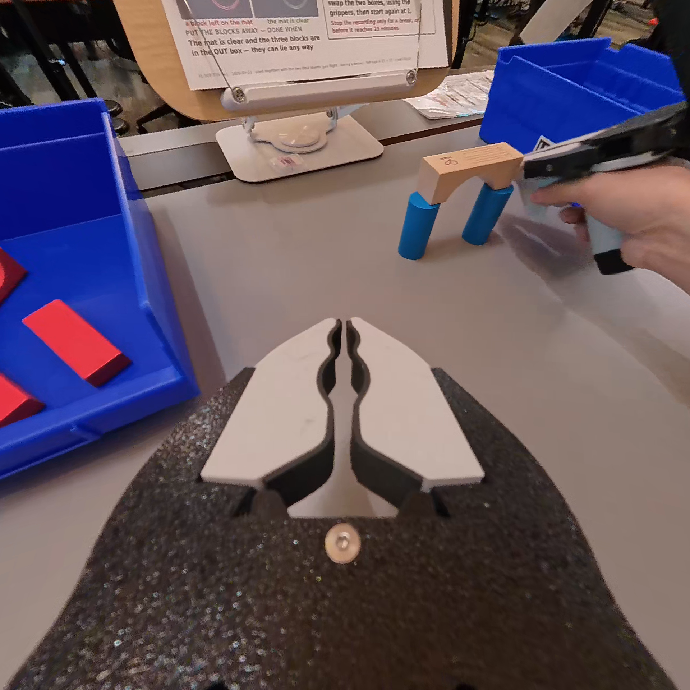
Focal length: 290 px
<question>the depth at the surface at (113,109)? Answer in a sentence.</question>
<answer>The camera sees the surface at (113,109) at a depth of 1997 millimetres.</answer>
<question>Does the surface at (323,200) lie farther from the camera than the surface at (0,75)?</question>
<answer>no</answer>
<question>How far are the surface at (323,200) and the surface at (275,317) from each other? Answer in a sentence.</question>
<answer>From the surface at (323,200) to the surface at (275,317) it is 193 millimetres.</answer>
<question>From this vantage point, how far off is the surface at (189,91)? Answer in a sentence.</question>
<answer>The surface at (189,91) lies at roughly 275 millimetres from the camera.</answer>
<question>How far off is the surface at (622,373) from the surface at (37,382)? Answer in a sentence.</question>
<answer>The surface at (37,382) and the surface at (622,373) sit about 477 millimetres from each other.</answer>
